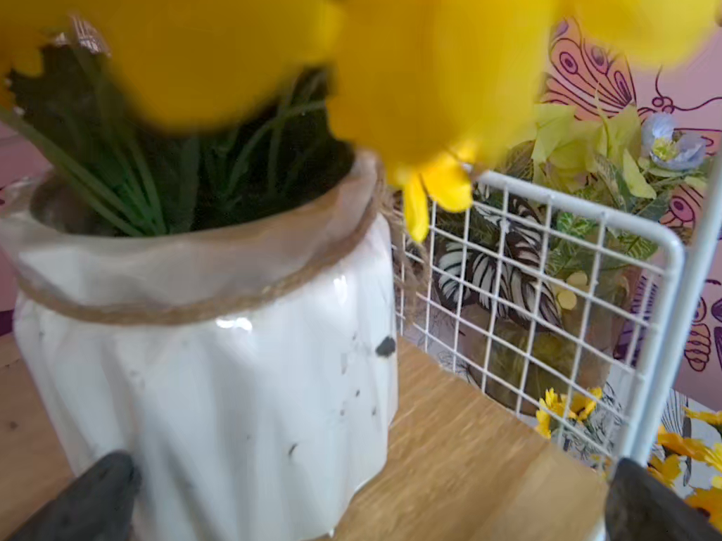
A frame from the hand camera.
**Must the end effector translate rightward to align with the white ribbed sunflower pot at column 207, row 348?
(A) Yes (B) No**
B

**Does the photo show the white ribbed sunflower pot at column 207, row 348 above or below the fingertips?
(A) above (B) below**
A

